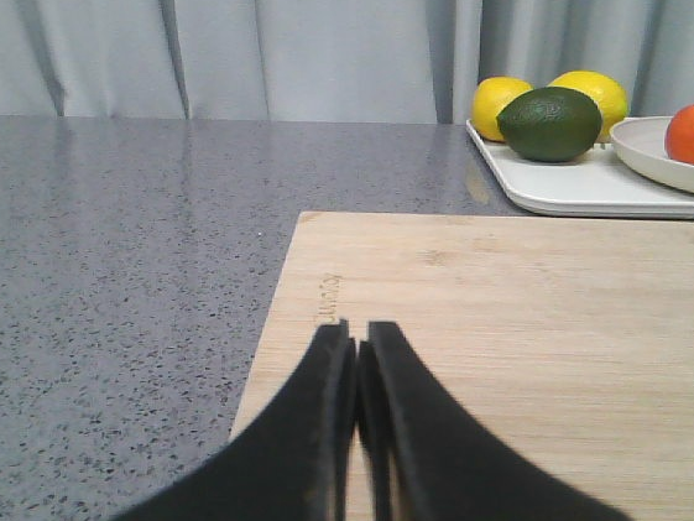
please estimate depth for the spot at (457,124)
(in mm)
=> 674
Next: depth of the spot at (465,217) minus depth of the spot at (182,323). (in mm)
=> 86
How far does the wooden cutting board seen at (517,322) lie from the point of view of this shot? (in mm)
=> 273
